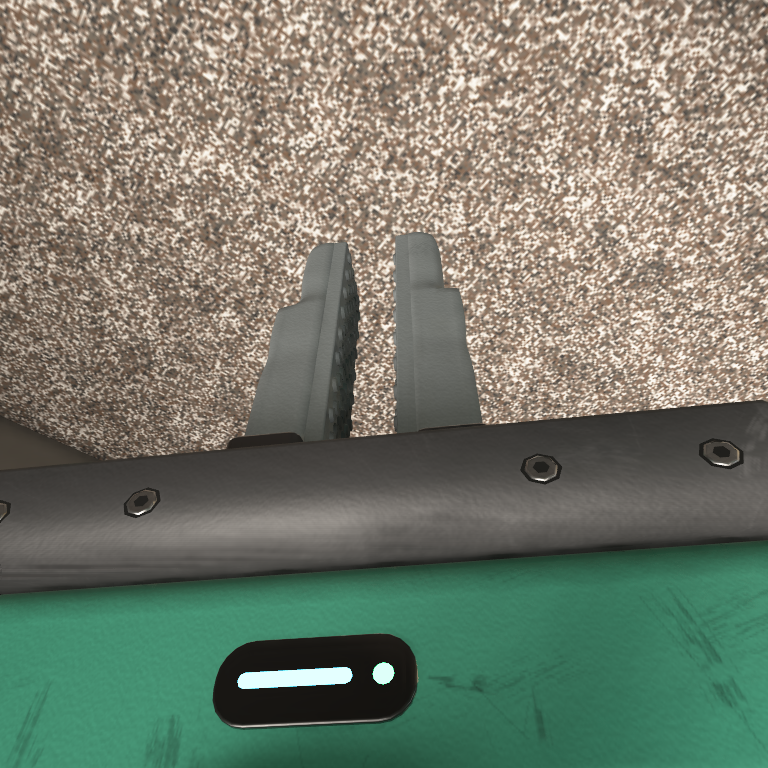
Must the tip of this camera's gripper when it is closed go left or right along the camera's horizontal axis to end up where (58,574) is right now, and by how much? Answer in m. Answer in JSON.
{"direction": "left", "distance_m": 0.036}

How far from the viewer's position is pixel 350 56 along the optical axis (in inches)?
33.28

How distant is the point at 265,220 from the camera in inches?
39.57

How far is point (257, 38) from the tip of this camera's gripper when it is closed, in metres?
0.826

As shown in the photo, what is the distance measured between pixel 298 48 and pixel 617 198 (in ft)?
1.764

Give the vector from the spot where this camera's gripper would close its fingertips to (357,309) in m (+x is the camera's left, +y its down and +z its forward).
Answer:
(0.005, 0.010, 0.000)

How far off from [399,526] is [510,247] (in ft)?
3.317

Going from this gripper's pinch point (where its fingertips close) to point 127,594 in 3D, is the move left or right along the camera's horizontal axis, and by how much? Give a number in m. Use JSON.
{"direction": "left", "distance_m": 0.027}

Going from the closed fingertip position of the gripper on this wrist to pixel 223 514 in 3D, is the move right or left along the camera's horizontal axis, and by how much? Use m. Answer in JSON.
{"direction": "left", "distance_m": 0.018}

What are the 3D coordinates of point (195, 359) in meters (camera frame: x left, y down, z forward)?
(0.375, -0.049, 1.197)

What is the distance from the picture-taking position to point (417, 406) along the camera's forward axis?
0.102 m

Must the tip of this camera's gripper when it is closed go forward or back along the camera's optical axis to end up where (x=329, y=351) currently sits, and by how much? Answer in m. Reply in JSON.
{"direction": "back", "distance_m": 0.042}

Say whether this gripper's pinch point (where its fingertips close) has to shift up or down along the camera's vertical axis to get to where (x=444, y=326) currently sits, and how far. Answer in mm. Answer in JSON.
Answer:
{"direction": "down", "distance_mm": 19}

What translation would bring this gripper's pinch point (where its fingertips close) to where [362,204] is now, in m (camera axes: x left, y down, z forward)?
(0.033, -0.263, 0.821)

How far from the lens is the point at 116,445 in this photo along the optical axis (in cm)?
135.9

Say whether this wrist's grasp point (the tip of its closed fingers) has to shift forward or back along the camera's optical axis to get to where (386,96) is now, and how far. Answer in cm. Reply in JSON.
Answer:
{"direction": "forward", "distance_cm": 71.6}

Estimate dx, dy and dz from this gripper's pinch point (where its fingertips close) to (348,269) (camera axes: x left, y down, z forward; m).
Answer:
(0.007, 0.002, -0.011)

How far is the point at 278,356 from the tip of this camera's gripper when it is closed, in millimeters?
52

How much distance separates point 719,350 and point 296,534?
1.265 meters

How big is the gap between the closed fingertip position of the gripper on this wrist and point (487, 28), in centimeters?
81.1
